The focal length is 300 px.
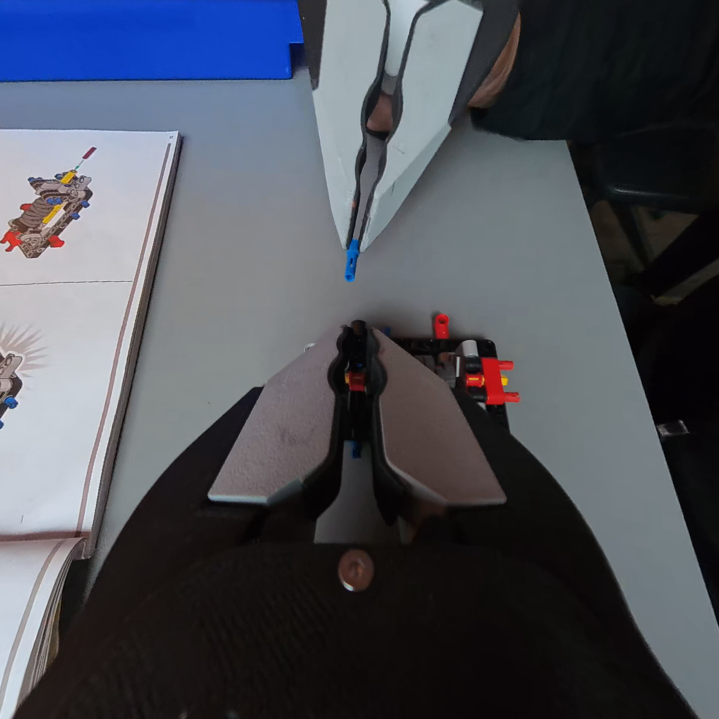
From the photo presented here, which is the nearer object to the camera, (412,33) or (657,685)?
(657,685)

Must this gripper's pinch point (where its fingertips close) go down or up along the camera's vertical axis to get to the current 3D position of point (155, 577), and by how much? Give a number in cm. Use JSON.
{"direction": "down", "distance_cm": 5.3}

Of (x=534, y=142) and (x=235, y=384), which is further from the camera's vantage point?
(x=534, y=142)

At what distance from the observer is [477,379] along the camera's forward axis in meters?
0.144

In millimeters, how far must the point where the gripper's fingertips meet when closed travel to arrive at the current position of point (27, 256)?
204

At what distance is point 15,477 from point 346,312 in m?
0.175

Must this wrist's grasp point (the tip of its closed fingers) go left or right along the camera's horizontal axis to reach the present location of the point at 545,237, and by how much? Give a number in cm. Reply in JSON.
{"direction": "right", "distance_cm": 13.0}

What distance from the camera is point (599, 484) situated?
0.504ft

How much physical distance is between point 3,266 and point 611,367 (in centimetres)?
36.1

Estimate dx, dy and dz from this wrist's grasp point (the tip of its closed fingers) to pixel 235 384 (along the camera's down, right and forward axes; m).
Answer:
(0.029, -0.067, 0.010)

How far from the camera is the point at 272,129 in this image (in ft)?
0.775

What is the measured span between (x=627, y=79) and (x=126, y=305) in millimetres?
377

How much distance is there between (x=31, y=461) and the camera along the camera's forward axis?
0.459ft

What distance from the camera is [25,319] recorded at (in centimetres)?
16.5

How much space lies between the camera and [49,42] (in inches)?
8.69

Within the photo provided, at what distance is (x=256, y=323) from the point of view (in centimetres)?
17.6

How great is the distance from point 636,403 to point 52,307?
0.332 m

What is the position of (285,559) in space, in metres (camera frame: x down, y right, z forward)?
(0.034, -0.012, 0.051)

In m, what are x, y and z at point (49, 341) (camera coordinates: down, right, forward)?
(-0.009, -0.165, 0.161)

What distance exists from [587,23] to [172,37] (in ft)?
0.964

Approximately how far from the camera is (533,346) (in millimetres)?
180

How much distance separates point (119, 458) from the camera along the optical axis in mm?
147

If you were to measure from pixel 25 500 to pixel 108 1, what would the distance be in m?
0.314

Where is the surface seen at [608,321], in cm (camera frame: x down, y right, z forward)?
(-2.4, 15.6, 18.9)

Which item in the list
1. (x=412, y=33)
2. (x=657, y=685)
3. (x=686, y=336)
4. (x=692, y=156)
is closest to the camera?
(x=657, y=685)

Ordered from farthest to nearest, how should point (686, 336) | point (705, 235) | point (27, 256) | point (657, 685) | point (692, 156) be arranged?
1. point (705, 235)
2. point (692, 156)
3. point (686, 336)
4. point (27, 256)
5. point (657, 685)

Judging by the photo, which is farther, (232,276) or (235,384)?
(232,276)
